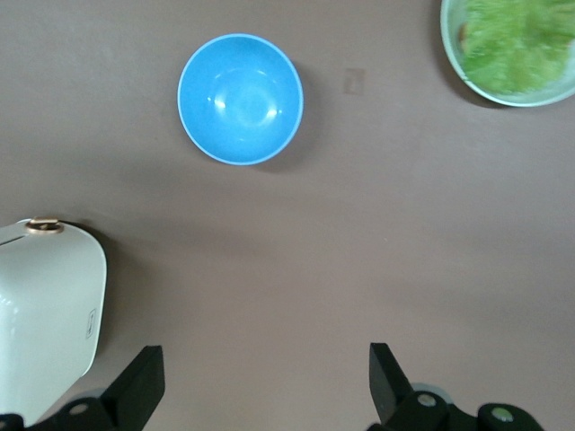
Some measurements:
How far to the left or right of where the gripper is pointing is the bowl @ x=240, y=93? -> left 4.9 cm
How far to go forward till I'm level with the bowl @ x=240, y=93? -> 26.4 cm
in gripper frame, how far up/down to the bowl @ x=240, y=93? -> up 18.8 cm
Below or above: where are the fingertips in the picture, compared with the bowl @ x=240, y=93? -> below
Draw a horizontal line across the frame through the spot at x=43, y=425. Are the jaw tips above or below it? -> above
